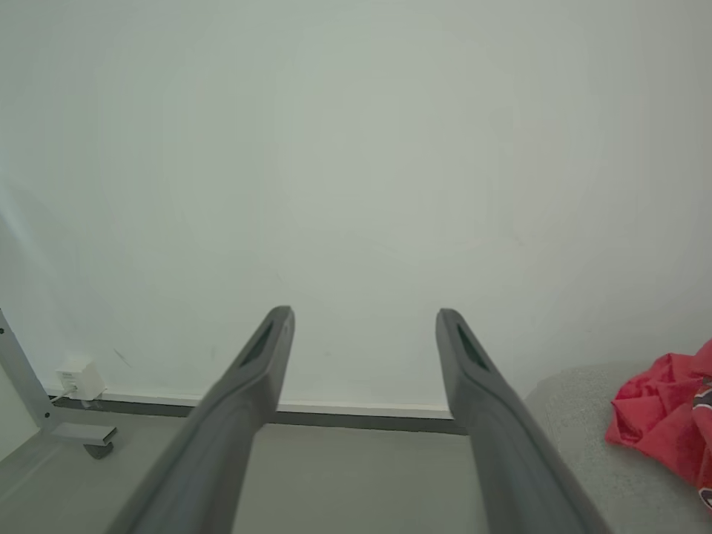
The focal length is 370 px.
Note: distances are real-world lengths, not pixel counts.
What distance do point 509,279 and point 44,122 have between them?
886 mm

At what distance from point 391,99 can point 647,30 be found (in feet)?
1.099

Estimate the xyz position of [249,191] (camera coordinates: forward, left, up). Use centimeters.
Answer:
(62.7, 18.3, 12.9)

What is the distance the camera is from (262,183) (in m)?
0.617

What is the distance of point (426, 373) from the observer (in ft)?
2.277

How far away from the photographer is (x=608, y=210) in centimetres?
51.4

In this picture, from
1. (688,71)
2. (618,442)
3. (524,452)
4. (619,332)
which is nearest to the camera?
(524,452)

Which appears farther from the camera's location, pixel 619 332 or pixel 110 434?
pixel 110 434

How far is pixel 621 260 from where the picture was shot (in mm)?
536

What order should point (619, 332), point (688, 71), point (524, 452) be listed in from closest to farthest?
point (524, 452) < point (688, 71) < point (619, 332)

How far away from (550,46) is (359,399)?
0.687 m

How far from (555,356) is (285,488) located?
0.545 m

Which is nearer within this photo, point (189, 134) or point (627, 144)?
point (627, 144)

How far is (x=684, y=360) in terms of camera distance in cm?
32.4

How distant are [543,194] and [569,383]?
0.930 ft

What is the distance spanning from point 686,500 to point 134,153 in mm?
832

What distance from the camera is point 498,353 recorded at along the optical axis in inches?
25.30

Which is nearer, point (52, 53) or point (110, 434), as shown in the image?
point (52, 53)

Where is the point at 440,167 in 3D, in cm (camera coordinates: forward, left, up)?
(54.4, -12.7, 15.1)

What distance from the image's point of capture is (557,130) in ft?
1.606

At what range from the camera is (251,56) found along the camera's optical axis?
542mm

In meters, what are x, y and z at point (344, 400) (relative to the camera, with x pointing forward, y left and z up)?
(0.764, 0.025, -0.284)

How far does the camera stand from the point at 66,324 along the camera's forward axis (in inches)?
33.80
